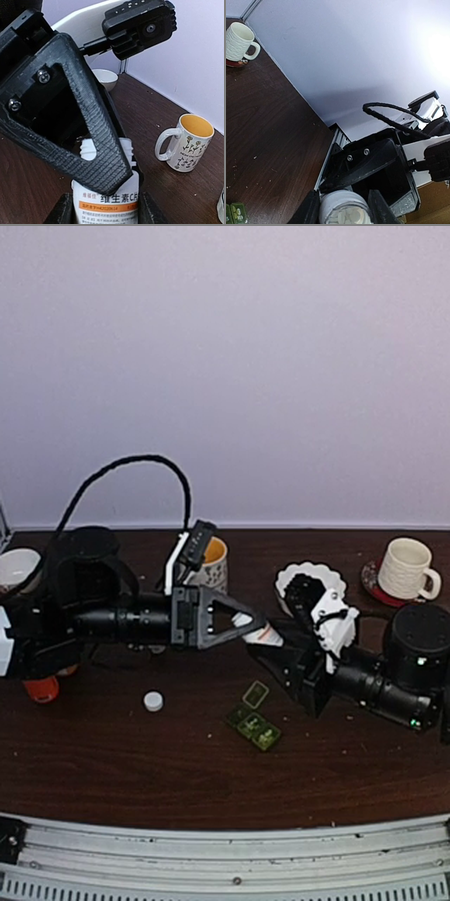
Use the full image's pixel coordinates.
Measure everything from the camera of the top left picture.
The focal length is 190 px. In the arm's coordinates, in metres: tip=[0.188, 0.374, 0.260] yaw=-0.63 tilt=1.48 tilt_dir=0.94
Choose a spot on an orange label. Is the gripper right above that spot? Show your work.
Orange label: at (106, 201)
Spot straight below the gripper: (107, 202)
Offset right in the image ≈ -0.002 m
Offset up in the image ≈ -0.010 m
Image right, in the arm's axes = (cos(yaw), sin(yaw)) = (cos(-0.63), sin(-0.63)) = (0.808, -0.589)
Image up, in the arm's axes = (-sin(yaw), cos(yaw)) = (0.589, 0.808)
Move = offset right × image right + offset up × image up = -0.002 × (0.808, -0.589) + (-0.010) × (0.589, 0.808) = (-0.008, -0.007) m
Target = tip + move = (0.188, 0.374) + (-0.008, -0.007) = (0.180, 0.367) m
Distance to move = √((-0.008)² + (-0.007)²) = 0.011 m
Lined up (within 0.02 m)? 0.011 < 0.02, so yes
